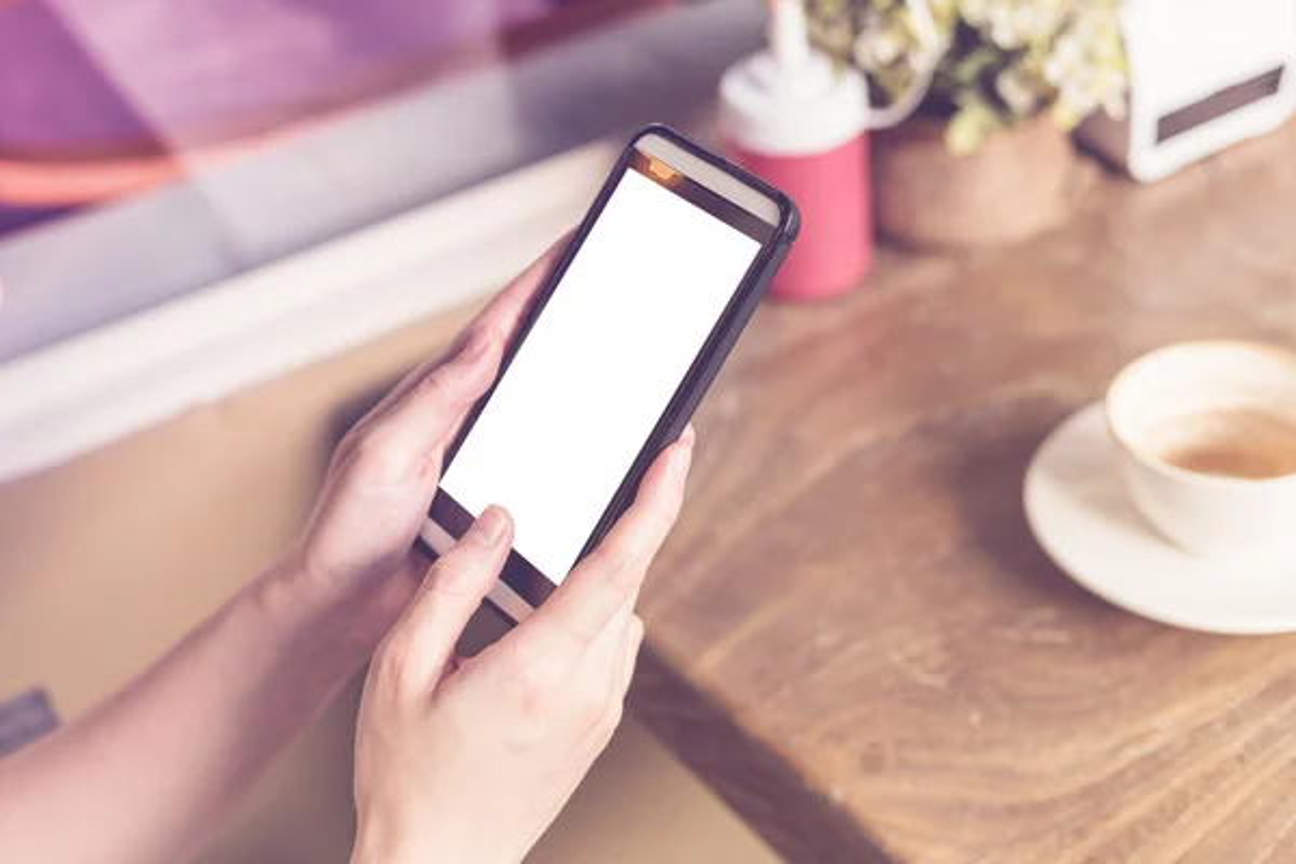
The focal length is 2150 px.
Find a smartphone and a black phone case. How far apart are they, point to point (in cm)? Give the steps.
Smartphone: pixel (612, 355), depth ≈ 65.6 cm
Black phone case: pixel (713, 340), depth ≈ 63.2 cm
Difference in the image plane ≈ 3.0 cm
Depth difference = 65.6 − 63.2 = 2.4 cm
Straight-line distance = √(difference in the image plane² + depth difference²) = √(3.0² + 2.4²) = 3.8 cm
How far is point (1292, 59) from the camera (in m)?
0.876
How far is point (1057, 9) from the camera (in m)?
0.796
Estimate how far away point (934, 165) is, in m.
0.839
